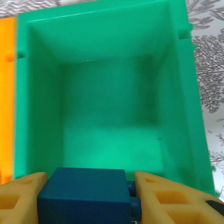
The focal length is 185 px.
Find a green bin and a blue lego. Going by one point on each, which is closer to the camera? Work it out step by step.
Green bin: at (40, 101), depth ≈ 14.6 cm
Blue lego: at (84, 195), depth ≈ 7.1 cm
Comparison: 7.1 < 14.6
Answer: blue lego
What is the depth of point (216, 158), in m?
0.167
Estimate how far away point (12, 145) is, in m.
0.127
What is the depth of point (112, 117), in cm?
19.0
